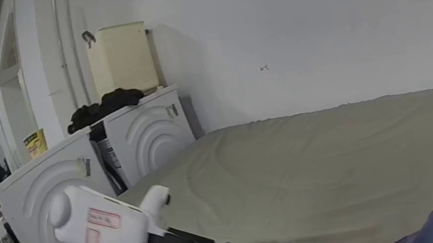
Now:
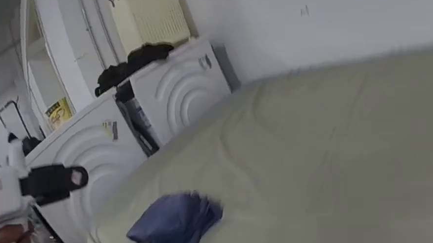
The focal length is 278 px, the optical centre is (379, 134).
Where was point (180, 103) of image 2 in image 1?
[148, 148]
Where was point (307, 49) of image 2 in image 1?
[266, 102]
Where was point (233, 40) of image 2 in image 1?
[198, 92]
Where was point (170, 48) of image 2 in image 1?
[141, 94]
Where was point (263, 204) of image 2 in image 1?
[224, 231]
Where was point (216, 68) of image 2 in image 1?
[182, 117]
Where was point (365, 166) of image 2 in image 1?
[309, 198]
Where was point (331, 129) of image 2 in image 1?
[283, 171]
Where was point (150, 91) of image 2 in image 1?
[121, 134]
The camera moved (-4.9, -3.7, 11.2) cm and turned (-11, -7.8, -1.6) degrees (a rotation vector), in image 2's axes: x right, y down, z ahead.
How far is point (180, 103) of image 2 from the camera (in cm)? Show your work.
Same point in image 1: (148, 148)
Lens distortion: too large to triangulate
Depth by eye ≈ 114.9 cm
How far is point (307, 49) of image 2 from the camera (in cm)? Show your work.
Same point in image 1: (266, 102)
Lens distortion: too large to triangulate
Depth by eye ≈ 135.1 cm
